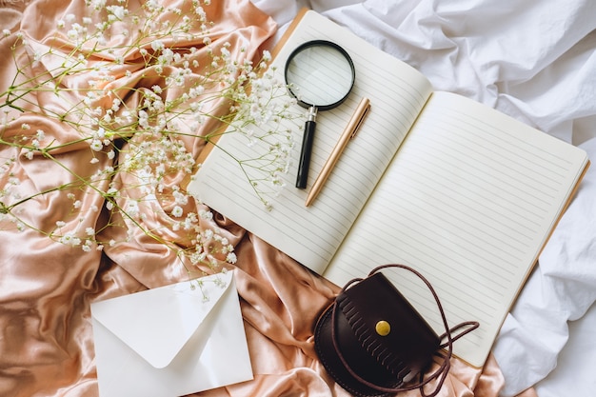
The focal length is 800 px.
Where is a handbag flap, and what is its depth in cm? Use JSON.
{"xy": [384, 330], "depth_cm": 83.2}
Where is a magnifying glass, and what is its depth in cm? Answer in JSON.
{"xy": [317, 88], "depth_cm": 89.2}
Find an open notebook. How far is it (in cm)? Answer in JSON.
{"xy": [411, 191], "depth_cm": 88.8}
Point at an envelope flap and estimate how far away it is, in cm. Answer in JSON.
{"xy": [162, 315], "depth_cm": 88.0}
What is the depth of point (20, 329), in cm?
85.8
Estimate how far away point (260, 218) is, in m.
0.886
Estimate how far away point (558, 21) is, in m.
0.903
